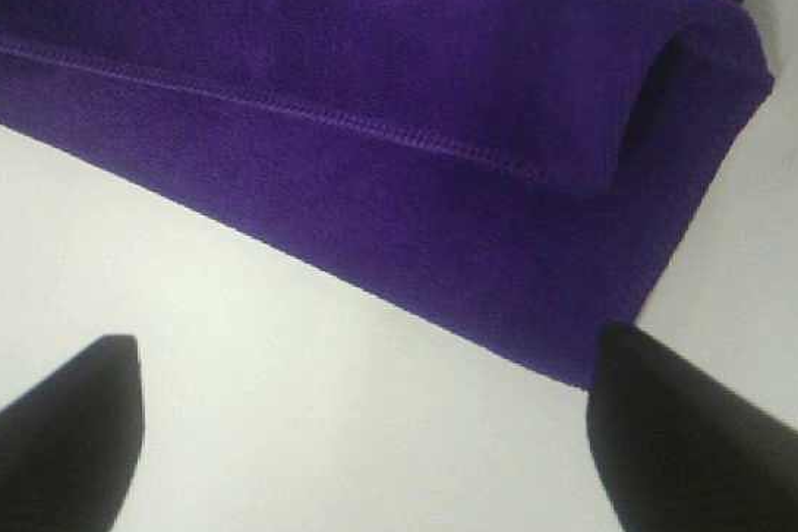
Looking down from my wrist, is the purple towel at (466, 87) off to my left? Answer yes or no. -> No
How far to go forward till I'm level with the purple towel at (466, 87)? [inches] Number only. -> 4.1
